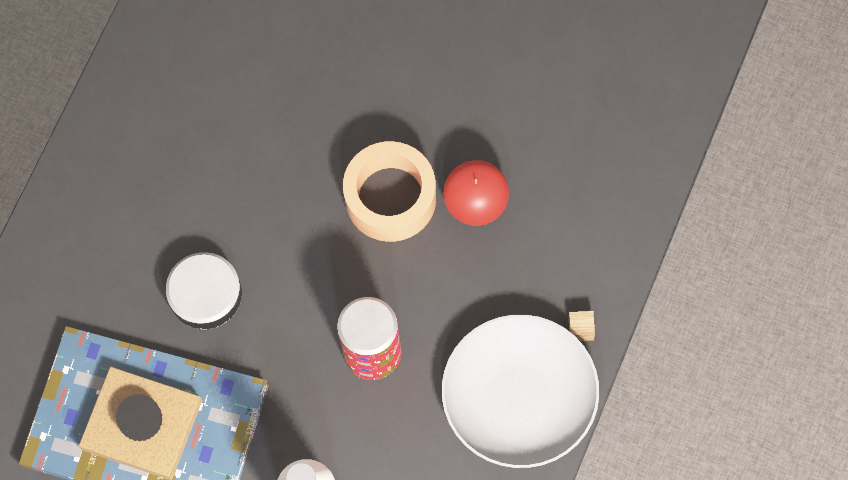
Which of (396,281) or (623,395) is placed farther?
(623,395)

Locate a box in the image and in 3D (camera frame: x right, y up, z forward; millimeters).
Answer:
[152, 450], at (-303, -235, 2362)

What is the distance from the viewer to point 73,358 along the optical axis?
2421mm

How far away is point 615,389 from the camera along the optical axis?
332.9 cm

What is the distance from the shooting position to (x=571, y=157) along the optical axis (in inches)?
98.49

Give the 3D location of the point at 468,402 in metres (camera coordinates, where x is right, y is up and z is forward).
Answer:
(0.051, -0.185, 2.404)

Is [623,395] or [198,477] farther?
[623,395]

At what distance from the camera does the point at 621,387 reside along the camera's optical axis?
333.0 cm

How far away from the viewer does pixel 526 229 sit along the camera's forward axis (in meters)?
2.476

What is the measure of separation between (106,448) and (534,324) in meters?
0.502

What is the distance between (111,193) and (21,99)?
1.061 metres

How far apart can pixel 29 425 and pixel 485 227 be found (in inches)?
22.59

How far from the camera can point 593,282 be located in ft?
8.051

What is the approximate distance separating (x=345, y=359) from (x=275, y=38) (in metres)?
0.419

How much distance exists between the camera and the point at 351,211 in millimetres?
2440

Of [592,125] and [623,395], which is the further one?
[623,395]

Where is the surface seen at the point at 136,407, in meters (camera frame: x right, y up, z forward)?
(-0.321, -0.187, 2.358)

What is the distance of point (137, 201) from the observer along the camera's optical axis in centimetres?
250.0
